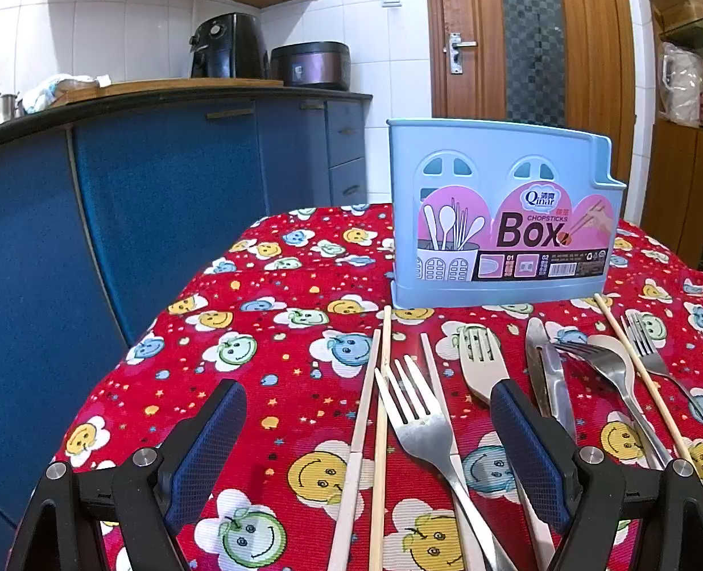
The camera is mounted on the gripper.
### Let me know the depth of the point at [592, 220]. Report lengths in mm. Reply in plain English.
Looking through the camera, the point at [592, 220] is about 216 mm away.

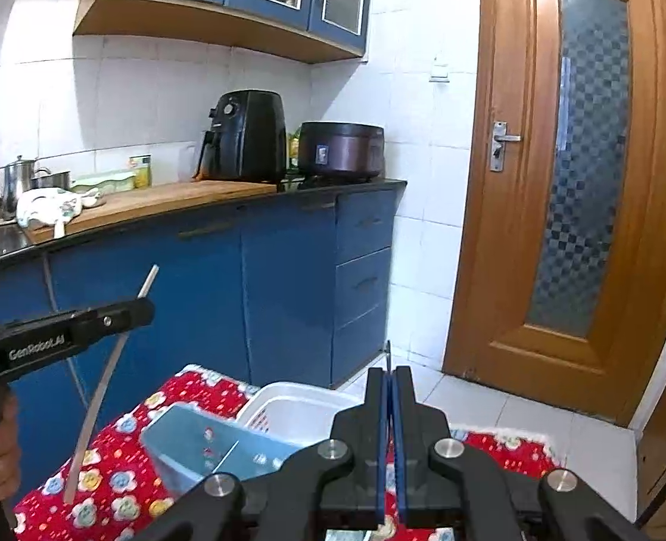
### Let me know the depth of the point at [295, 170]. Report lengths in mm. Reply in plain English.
Looking through the camera, the point at [295, 170] is about 1366 mm away.

